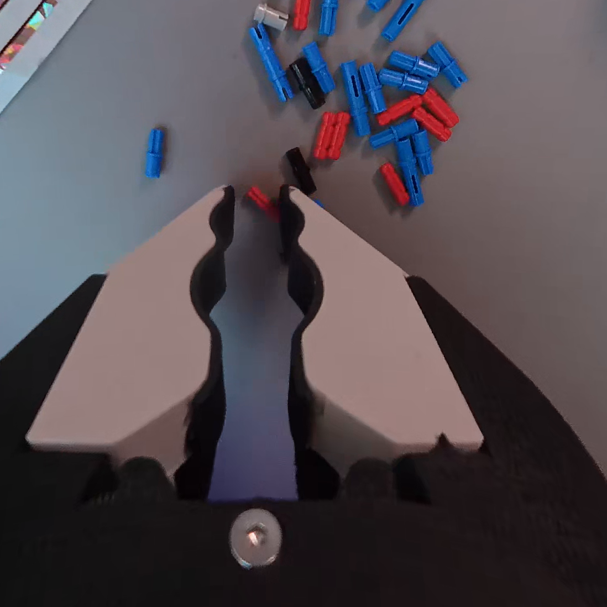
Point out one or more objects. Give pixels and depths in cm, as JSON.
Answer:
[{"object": "counter", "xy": [590, 277], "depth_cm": 18.6}, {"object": "red pin", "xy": [260, 200], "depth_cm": 14.8}]

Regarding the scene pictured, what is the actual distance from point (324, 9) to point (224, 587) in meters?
0.138

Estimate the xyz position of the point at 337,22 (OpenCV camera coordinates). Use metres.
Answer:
(0.010, -0.089, 0.129)

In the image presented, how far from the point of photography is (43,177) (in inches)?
5.36

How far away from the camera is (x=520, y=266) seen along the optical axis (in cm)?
17.9

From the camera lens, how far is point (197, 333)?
82 millimetres

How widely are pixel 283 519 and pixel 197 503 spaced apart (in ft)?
0.034

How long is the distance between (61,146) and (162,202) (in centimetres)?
3.7

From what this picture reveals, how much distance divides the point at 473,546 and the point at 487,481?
0.040ft

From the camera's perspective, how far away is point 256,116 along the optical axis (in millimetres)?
138

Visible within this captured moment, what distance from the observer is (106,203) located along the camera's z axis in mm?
143

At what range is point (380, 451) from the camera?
0.229 feet

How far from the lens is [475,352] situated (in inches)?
3.32

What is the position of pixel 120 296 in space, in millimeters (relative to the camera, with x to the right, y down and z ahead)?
(-38, -2, 87)

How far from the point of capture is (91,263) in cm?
15.2
